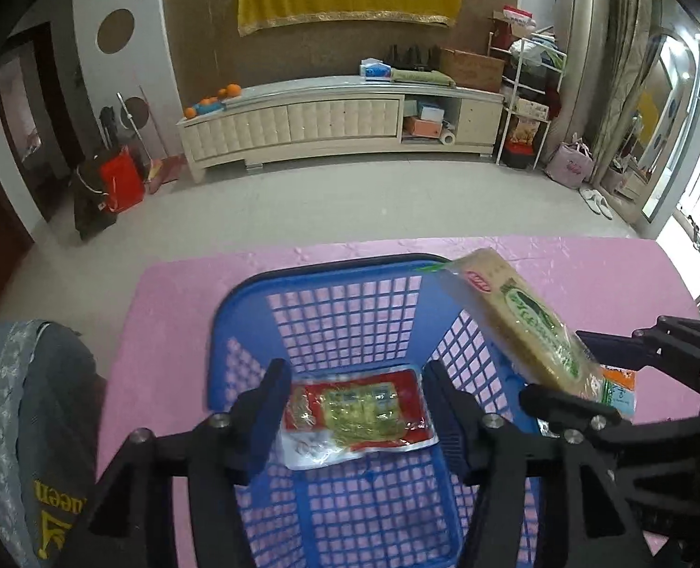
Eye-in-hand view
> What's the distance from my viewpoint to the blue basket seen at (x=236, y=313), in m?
Roughly 0.182 m.
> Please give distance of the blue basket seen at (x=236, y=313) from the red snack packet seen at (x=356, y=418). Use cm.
Roughly 14.5 cm.
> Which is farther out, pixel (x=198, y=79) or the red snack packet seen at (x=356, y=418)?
Pixel (x=198, y=79).
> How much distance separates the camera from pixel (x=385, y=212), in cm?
Roughly 115.2 cm.
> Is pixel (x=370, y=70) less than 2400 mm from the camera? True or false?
True.
